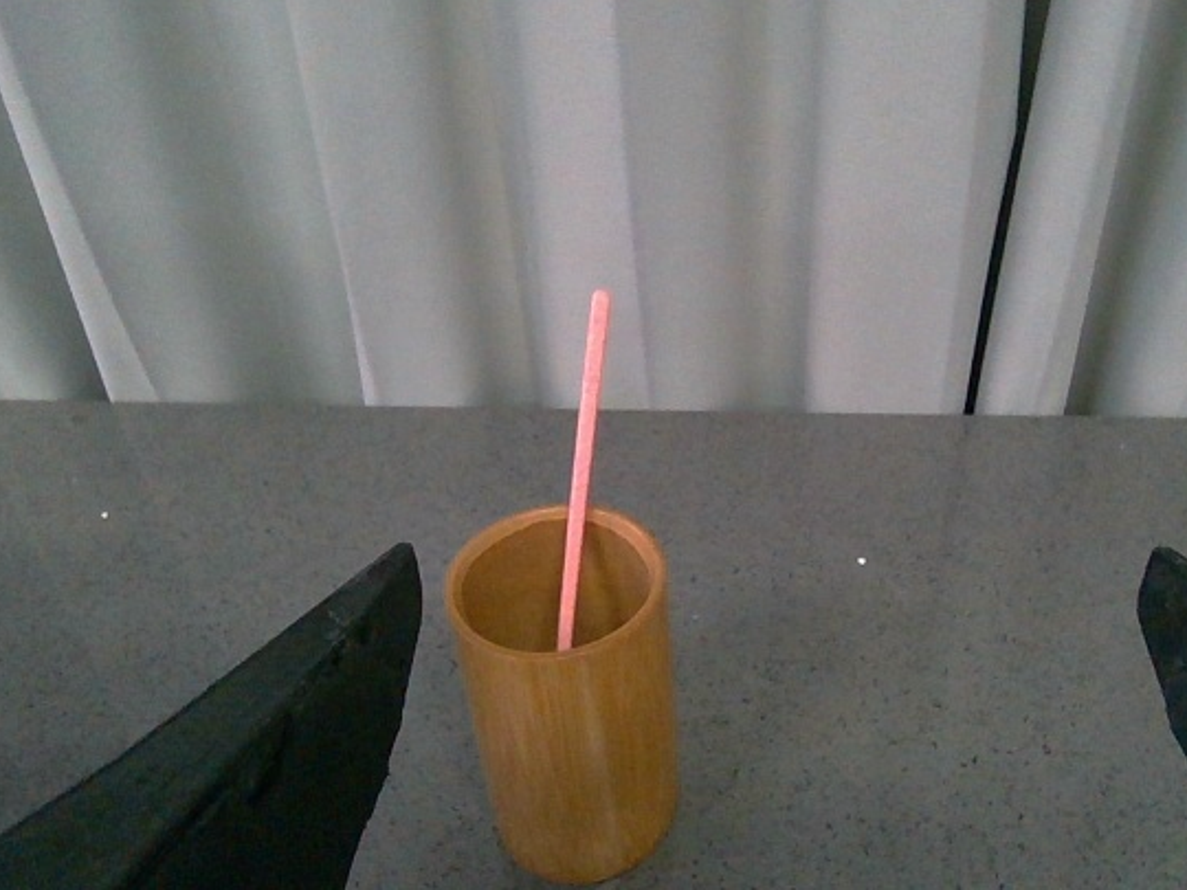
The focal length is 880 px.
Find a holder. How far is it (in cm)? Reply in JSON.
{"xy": [563, 737], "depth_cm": 30.2}
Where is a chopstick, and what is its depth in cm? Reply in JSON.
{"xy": [577, 475], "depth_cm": 34.5}
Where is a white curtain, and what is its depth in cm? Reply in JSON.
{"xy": [757, 99], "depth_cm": 56.7}
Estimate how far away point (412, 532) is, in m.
0.540
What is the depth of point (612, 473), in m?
0.593
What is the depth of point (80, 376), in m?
0.676
